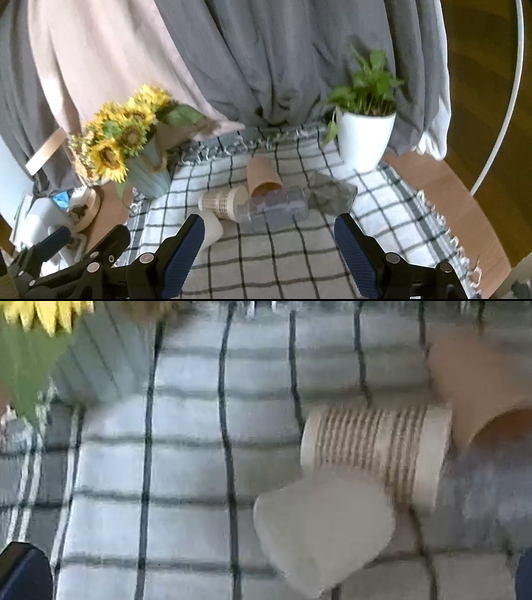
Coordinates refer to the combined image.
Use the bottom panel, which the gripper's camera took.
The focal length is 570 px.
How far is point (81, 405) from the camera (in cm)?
44.8
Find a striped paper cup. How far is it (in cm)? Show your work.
Pixel: (379, 447)
Edge pixels: (308, 419), (446, 462)
Size in the image = √((446 − 308)² + (462 − 419)²) = 145 px
True size ≈ 9.4 cm
Depth = focal length × true size / size in the image = 570 × 9.4 / 145 = 37.0 cm
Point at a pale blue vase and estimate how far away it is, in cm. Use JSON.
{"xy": [104, 354], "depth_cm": 40.9}
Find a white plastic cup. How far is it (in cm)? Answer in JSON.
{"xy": [323, 526], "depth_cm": 32.4}
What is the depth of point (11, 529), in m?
0.36
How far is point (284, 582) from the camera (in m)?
0.34
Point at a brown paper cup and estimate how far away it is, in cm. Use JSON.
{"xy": [489, 392], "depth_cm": 37.0}
